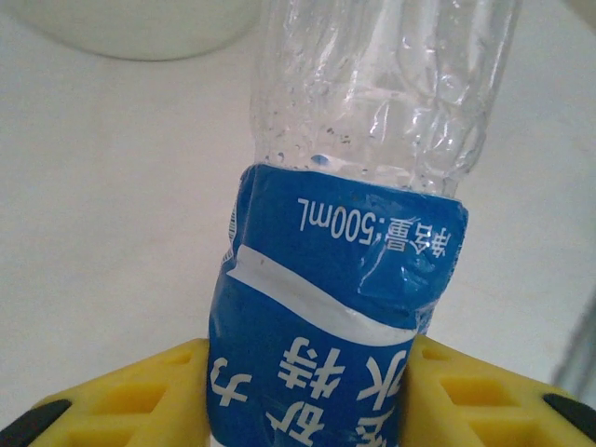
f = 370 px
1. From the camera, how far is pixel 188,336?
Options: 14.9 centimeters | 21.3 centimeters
21.3 centimeters
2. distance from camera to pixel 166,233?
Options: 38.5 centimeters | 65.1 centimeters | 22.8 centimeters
22.8 centimeters
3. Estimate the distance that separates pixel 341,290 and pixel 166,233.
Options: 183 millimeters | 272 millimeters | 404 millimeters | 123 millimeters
183 millimeters
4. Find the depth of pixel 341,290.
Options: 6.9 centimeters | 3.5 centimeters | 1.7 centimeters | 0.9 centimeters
6.9 centimeters
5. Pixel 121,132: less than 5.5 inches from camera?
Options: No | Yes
No
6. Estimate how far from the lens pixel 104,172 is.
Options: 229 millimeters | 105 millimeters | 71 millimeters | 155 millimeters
229 millimeters
